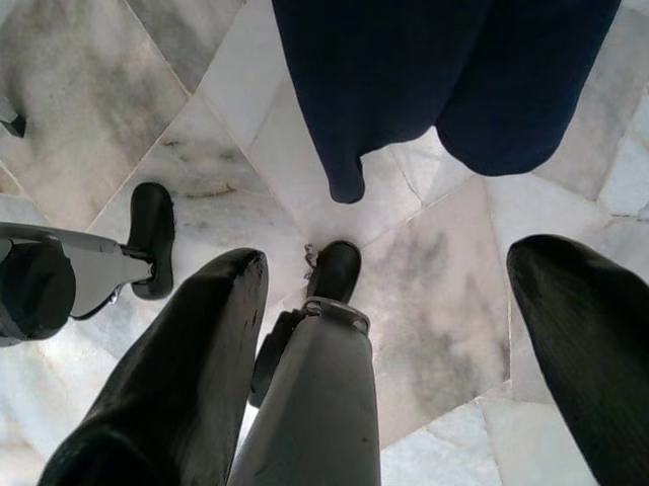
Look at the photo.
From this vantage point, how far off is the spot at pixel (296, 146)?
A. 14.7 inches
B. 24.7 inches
B
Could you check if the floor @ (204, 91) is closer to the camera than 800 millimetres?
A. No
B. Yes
B
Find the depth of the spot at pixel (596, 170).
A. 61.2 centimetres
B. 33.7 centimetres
A
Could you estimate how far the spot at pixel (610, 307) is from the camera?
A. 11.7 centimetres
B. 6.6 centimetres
B
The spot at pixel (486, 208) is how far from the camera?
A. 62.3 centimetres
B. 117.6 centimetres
A
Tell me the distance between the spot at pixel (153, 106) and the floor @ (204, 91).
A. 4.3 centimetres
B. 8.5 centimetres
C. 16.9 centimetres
B
